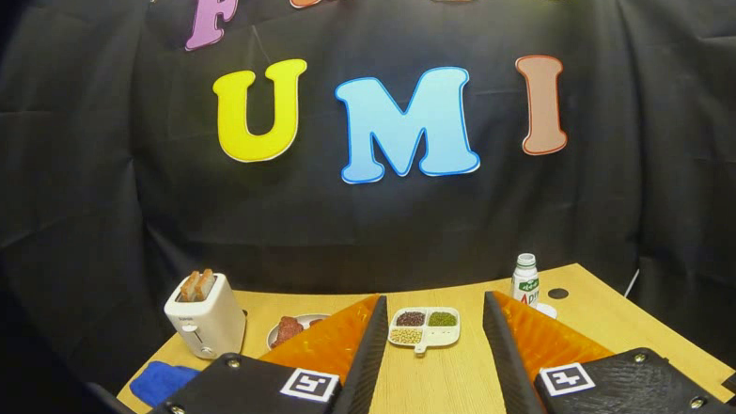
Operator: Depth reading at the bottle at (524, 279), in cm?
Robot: ~59.2 cm
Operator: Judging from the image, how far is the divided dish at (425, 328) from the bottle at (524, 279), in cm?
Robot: ~26.6 cm
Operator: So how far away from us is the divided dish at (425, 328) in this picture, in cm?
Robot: ~67.2 cm
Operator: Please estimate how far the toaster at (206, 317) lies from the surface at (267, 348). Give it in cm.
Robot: ~18.0 cm
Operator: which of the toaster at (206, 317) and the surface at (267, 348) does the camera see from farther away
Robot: The surface at (267, 348)
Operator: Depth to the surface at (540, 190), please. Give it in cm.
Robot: ~83.3 cm
